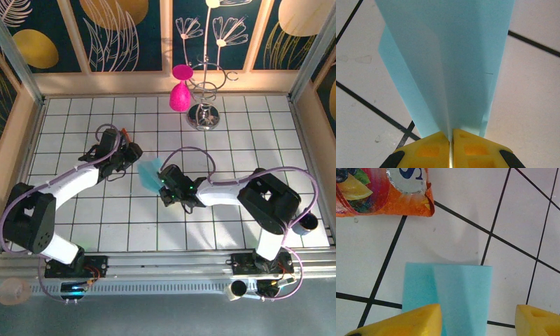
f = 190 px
fingertip offset to the red-and-orange snack packet located at (369, 169) (inches) = left 2.8 / up 2.4 / forward 2.6
lateral correction for the paper plane located at (461, 300) = left
forward reach from the gripper tips to the paper plane located at (461, 300) (inches) = 3.5
